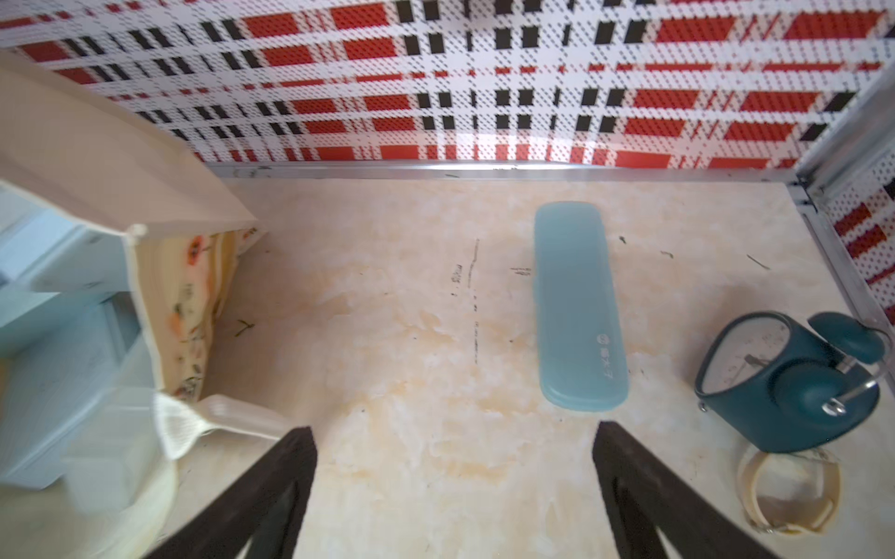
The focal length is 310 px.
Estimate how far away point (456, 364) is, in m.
0.315
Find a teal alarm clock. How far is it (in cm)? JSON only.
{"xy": [794, 382], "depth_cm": 19.6}
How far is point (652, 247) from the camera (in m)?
0.352
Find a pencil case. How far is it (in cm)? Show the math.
Location: (576, 310)
Edges: (571, 202), (586, 411)
Apparent size = sqrt((586 - 571)^2 + (411 - 202)^2) = 210 px
True size: about 21.7 cm
Distance = focal length * true size / apparent size = 310 * 21.7 / 210 = 32.0 cm
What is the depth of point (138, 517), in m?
0.281
